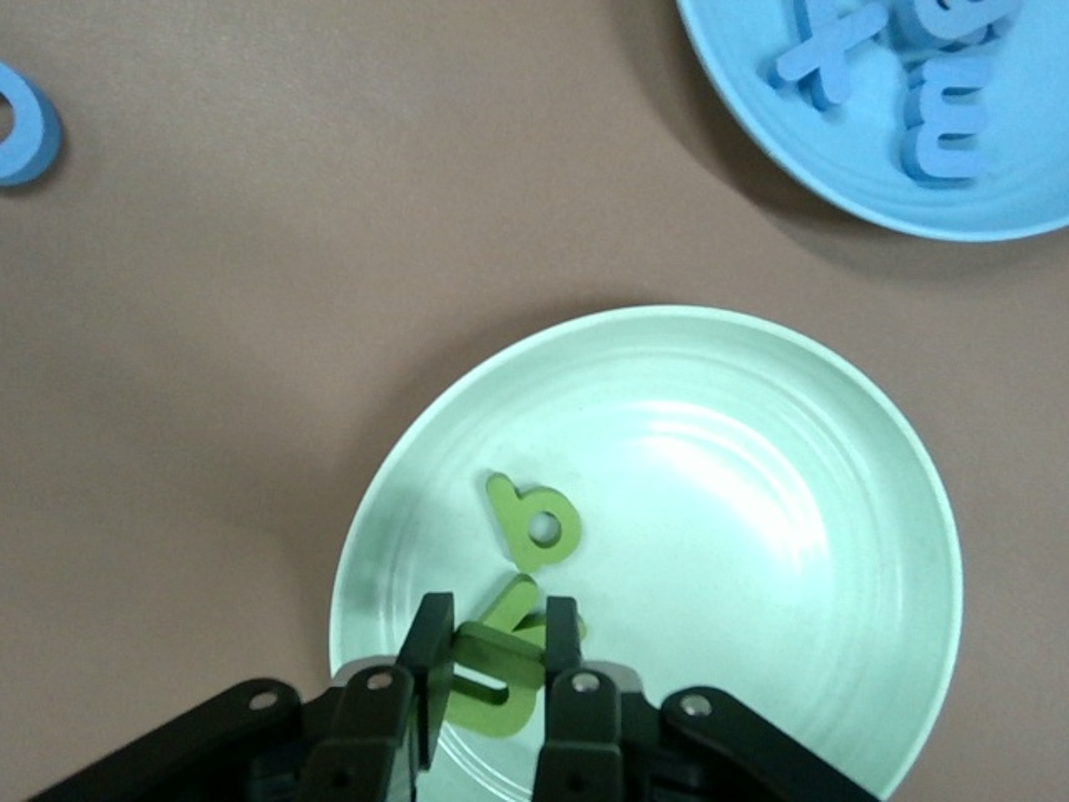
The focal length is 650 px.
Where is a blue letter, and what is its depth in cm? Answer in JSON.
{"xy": [932, 117], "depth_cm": 20.4}
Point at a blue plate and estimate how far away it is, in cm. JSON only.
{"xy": [844, 151], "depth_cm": 20.6}
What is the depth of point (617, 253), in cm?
20.8
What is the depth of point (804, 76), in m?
0.200
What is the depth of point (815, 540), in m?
0.222
